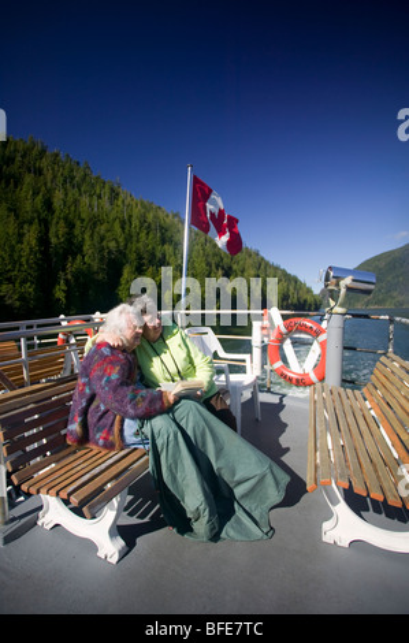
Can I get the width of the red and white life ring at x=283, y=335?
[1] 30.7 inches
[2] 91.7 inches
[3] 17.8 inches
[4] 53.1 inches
[1] 30.7 inches
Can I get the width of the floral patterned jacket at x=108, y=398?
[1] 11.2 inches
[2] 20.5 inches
[2] 20.5 inches
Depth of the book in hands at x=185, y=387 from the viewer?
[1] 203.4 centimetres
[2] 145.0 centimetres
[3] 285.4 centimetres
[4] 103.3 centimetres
[1] 203.4 centimetres
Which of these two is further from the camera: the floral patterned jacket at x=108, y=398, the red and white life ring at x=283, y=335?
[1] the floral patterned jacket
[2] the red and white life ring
[2] the red and white life ring
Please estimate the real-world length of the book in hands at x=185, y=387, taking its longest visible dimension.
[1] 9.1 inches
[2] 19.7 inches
[1] 9.1 inches
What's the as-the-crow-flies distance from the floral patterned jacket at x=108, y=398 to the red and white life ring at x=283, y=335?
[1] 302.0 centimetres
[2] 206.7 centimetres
[1] 302.0 centimetres
